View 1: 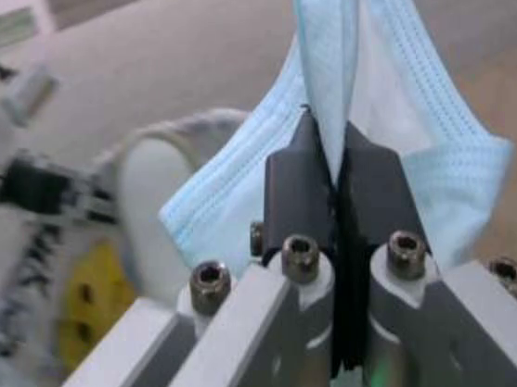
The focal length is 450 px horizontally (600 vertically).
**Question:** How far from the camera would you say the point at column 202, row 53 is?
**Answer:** 160.1 cm.

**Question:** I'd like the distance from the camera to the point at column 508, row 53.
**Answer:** 98.6 cm.

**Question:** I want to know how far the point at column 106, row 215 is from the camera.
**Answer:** 39.4 cm.

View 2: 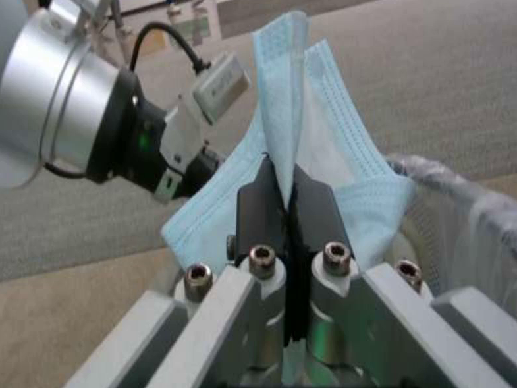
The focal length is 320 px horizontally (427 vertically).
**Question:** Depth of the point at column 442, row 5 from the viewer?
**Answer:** 196.6 cm.

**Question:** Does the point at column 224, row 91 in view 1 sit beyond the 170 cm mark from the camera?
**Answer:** No.

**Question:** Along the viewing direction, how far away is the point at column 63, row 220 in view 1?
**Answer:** 37.7 cm.

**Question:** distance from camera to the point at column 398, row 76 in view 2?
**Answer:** 129.7 cm.

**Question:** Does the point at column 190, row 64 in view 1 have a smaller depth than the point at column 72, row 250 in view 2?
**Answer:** No.

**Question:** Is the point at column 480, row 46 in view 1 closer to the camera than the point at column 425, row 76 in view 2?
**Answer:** Yes.

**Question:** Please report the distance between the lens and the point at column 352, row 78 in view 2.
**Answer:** 135.7 cm.

